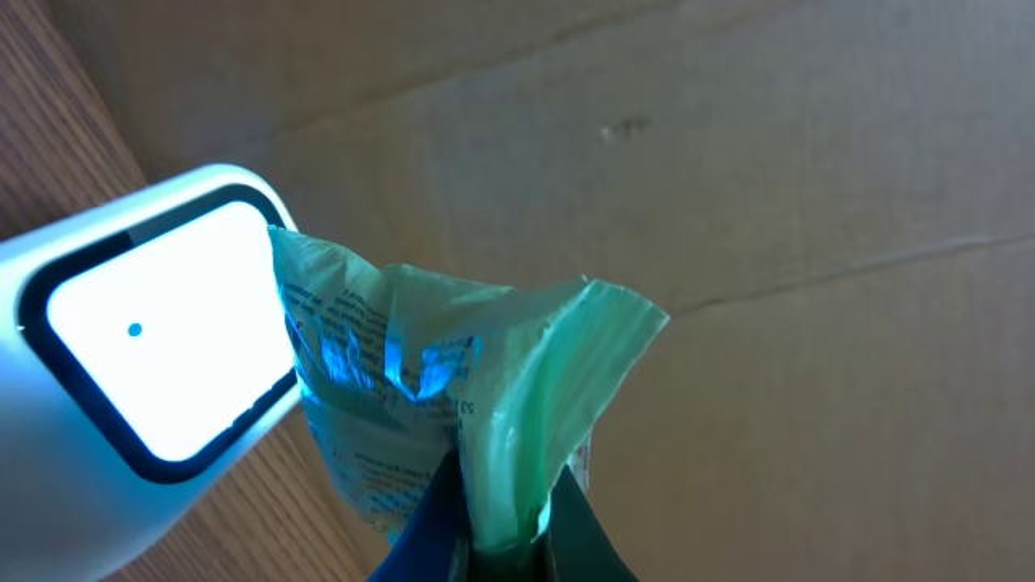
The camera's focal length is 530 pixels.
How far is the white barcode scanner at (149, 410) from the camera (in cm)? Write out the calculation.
Physical span ≈ 10.2 cm
Opposite edges: (149, 188), (149, 545)
Apparent span = 545 - 188 = 357 px
Depth = focal length * physical span / apparent span = 530 * 10.2 / 357 = 15.1 cm
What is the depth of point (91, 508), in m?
0.135
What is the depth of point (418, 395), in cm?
9.1
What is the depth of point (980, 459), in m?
0.294
